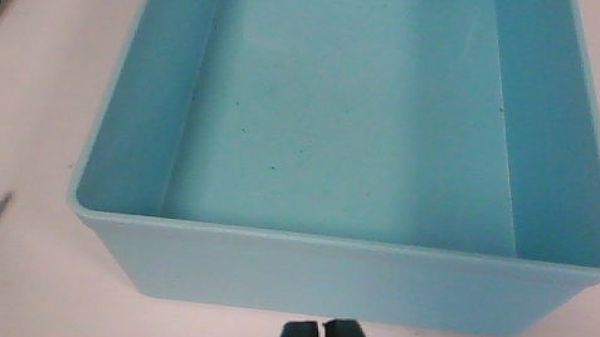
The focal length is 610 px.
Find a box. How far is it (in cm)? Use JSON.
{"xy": [349, 130], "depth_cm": 40.6}
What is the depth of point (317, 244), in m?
0.254
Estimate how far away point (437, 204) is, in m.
0.379
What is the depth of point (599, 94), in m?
0.448
